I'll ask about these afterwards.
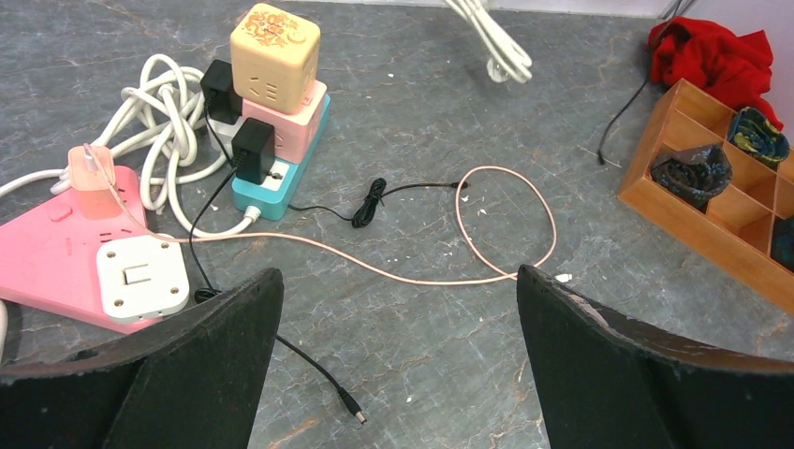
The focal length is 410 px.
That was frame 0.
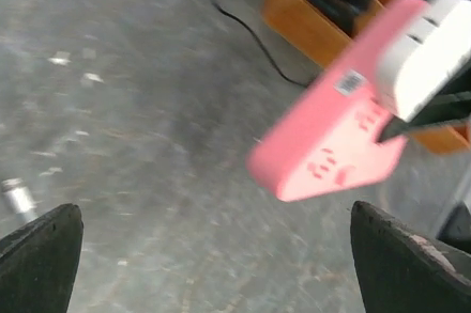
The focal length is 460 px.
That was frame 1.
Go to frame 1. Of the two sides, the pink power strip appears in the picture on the right.
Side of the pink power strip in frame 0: left.
